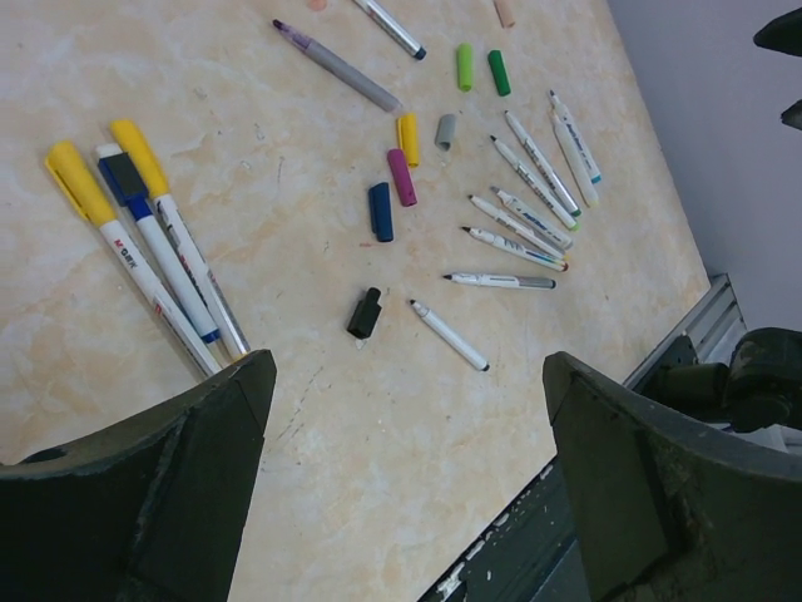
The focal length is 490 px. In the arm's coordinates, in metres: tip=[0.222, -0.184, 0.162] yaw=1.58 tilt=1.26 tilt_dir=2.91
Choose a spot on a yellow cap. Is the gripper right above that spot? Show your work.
Yellow cap: pixel (65, 163)
Spot straight below the gripper: (250, 405)
Gap right in the image ≈ -0.104 m
Gap up in the image ≈ 0.102 m
Image right, in the arm's axes = (cos(yaw), sin(yaw)) = (cos(1.58), sin(1.58)) = (-0.009, 1.000)
Image up, in the arm's axes = (-sin(yaw), cos(yaw)) = (-1.000, -0.009)
Move = gap right × image right + gap up × image up = -0.104 × (-0.009, 1.000) + 0.102 × (-1.000, -0.009) = (-0.101, -0.105) m
Target = tip + move = (0.222, -0.184) + (-0.101, -0.105) = (0.121, -0.289) m
Length of the move = √((-0.101)² + (-0.105)²) = 0.146 m
Lined up (within 0.02 m)? 0.146 ≥ 0.02, so no
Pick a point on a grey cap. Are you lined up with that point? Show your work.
Grey cap: pixel (446, 128)
Spot straight below the gripper: (250, 405)
Gap right in the image ≈ 0.133 m
Gap up in the image ≈ 0.229 m
Image right, in the arm's axes = (cos(yaw), sin(yaw)) = (cos(1.58), sin(1.58)) = (-0.009, 1.000)
Image up, in the arm's axes = (-sin(yaw), cos(yaw)) = (-1.000, -0.009)
Move = gap right × image right + gap up × image up = 0.133 × (-0.009, 1.000) + 0.229 × (-1.000, -0.009) = (-0.230, 0.131) m
Target = tip + move = (0.222, -0.184) + (-0.230, 0.131) = (-0.008, -0.053) m
Length of the move = √((-0.230)² + 0.131²) = 0.265 m
Lined up (within 0.02 m)? 0.265 ≥ 0.02, so no
